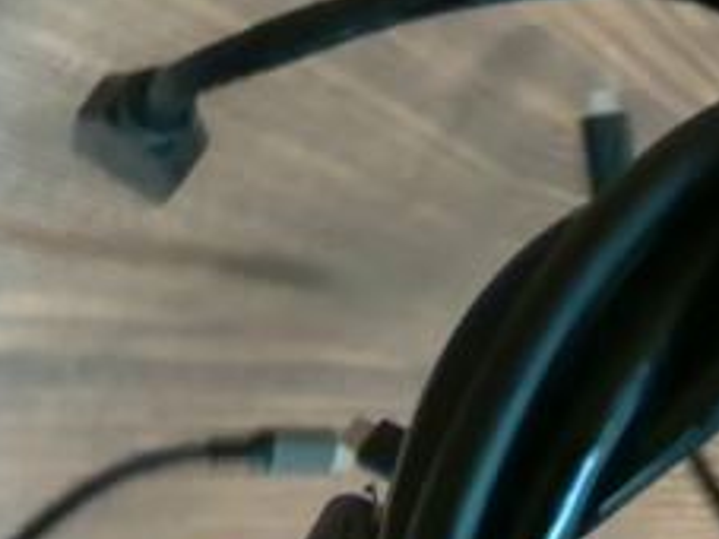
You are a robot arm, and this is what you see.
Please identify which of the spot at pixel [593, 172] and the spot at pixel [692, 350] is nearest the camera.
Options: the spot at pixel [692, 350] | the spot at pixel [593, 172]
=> the spot at pixel [692, 350]
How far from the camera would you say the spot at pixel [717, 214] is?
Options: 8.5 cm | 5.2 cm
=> 8.5 cm
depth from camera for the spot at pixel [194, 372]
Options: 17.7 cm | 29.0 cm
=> 29.0 cm
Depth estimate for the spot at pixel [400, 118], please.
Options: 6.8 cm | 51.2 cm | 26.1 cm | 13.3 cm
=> 26.1 cm
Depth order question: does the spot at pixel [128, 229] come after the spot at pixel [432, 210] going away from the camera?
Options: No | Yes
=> No
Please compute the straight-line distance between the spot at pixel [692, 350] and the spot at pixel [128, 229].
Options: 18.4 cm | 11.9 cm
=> 18.4 cm
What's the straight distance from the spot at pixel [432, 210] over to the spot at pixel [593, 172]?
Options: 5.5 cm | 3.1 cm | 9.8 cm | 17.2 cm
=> 5.5 cm
